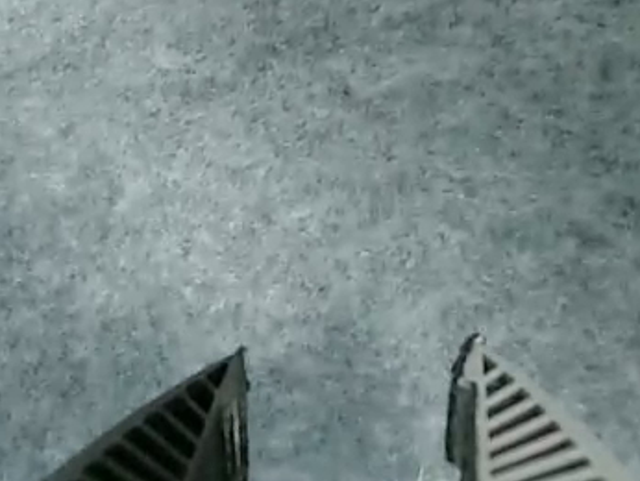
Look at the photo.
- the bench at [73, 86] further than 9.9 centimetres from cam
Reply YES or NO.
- YES
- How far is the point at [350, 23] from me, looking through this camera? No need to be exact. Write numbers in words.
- Eighteen centimetres
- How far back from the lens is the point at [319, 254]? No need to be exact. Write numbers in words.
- Sixteen centimetres
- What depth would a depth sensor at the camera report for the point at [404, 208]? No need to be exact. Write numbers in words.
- Sixteen centimetres
